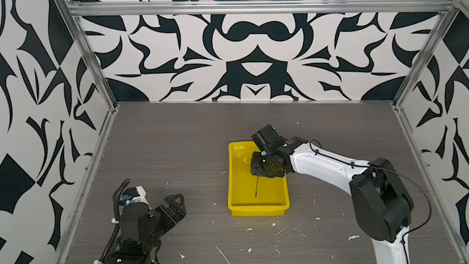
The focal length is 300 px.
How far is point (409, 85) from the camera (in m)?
1.182
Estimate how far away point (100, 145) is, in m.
1.167
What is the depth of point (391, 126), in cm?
120.4
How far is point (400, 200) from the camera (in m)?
0.559
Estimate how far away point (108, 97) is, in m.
1.221
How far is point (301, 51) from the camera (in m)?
1.106
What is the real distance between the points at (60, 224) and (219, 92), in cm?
72.2
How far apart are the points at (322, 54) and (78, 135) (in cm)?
89.8
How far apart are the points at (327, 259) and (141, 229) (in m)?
0.520
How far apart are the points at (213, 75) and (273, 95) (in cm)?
26.8
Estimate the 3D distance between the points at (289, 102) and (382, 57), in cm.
39.1
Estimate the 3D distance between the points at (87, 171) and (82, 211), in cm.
17.6
